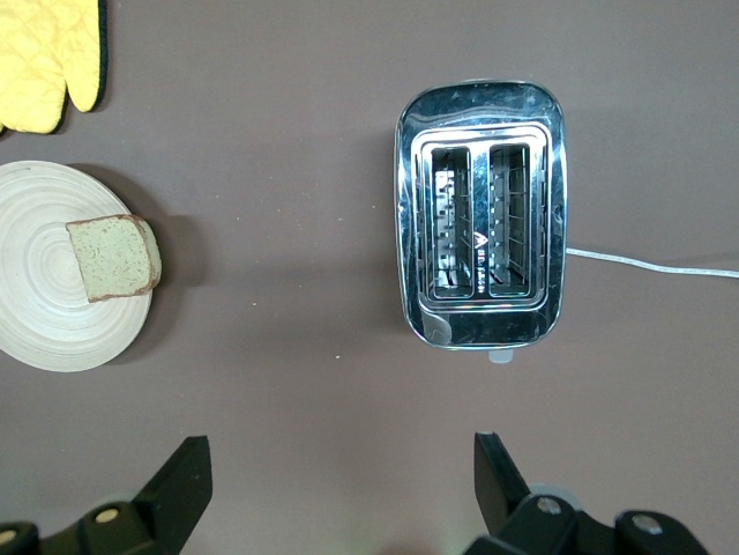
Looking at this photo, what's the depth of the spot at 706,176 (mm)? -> 542
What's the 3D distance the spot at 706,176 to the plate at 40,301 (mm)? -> 931
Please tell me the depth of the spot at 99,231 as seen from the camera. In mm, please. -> 597
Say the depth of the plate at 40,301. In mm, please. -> 667
